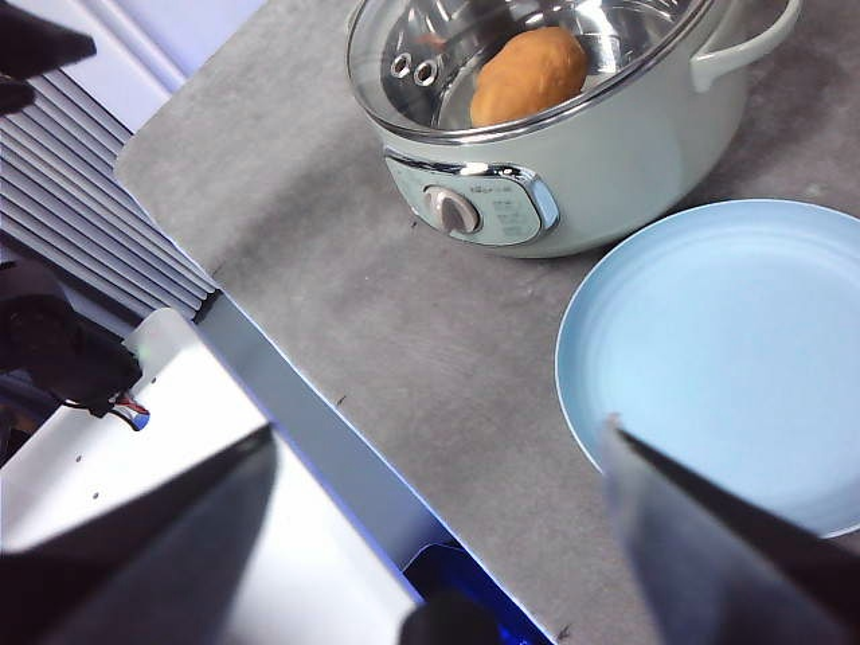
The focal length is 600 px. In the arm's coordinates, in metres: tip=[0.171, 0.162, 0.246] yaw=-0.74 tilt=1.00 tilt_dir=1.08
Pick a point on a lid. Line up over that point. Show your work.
Lid: at (417, 57)
Going straight down, the gripper lands at: (597, 606)
Offset right in the picture ~ -0.069 m
Offset up in the picture ~ 0.356 m
Picture right, in the arm's axes = (cos(yaw), sin(yaw)) = (cos(-0.74), sin(-0.74)) = (0.738, -0.674)
Picture up, in the arm's axes = (-sin(yaw), cos(yaw)) = (0.674, 0.738)
Move = offset right * picture right + offset up * picture up = -0.069 * (0.738, -0.674) + 0.356 * (0.674, 0.738) = (0.189, 0.309) m
New position = tip + move = (0.171, 0.162) + (0.189, 0.309) = (0.360, 0.471) m
Distance to move = sqrt(0.189**2 + 0.309**2) = 0.362 m
Already lined up (within 0.02 m)? 0.362 >= 0.02, so no
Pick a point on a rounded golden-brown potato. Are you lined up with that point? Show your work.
Rounded golden-brown potato: at (539, 70)
Going straight down, the gripper lands at: (597, 606)
Offset right in the picture ~ 0.018 m, after correcting for the viewing angle (in raw pixels, the point is left of the landing spot)
Offset up in the picture ~ 0.290 m
Picture right, in the arm's axes = (cos(yaw), sin(yaw)) = (cos(-0.74), sin(-0.74)) = (0.738, -0.674)
Picture up, in the arm's axes = (-sin(yaw), cos(yaw)) = (0.674, 0.738)
Move = offset right * picture right + offset up * picture up = 0.018 * (0.738, -0.674) + 0.290 * (0.674, 0.738) = (0.209, 0.202) m
New position = tip + move = (0.171, 0.162) + (0.209, 0.202) = (0.380, 0.364) m
Distance to move = sqrt(0.209**2 + 0.202**2) = 0.291 m
Lined up (within 0.02 m)? 0.291 >= 0.02, so no
